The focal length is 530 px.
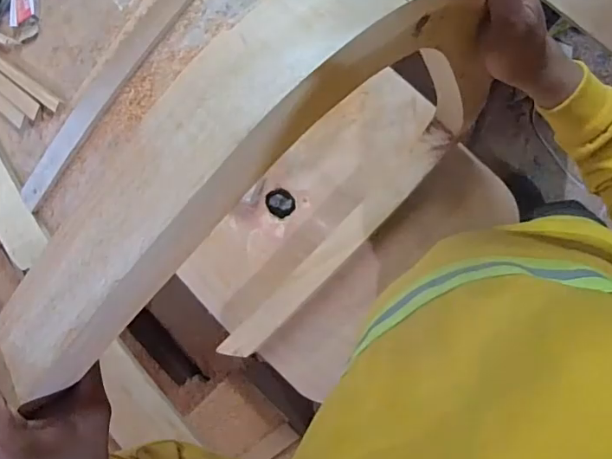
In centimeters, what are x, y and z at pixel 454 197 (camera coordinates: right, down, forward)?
(20.5, -4.1, 71.6)

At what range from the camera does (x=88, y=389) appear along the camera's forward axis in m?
0.284

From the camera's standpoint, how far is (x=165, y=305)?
154.4 centimetres

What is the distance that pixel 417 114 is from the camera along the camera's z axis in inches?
28.46

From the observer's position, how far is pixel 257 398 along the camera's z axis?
1.130 meters

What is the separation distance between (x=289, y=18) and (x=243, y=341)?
635 mm

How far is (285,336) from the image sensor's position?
81.1cm

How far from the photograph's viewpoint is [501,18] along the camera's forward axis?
0.288 meters

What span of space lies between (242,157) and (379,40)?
0.255 feet

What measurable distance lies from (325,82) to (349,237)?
0.515 m

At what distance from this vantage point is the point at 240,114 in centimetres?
20.0

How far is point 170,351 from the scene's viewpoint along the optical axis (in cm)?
147.5

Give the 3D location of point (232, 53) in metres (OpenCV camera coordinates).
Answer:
(-0.030, -0.068, 0.201)

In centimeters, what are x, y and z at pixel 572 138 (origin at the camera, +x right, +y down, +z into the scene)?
(19.9, -6.2, 35.9)

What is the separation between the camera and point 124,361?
86.8cm
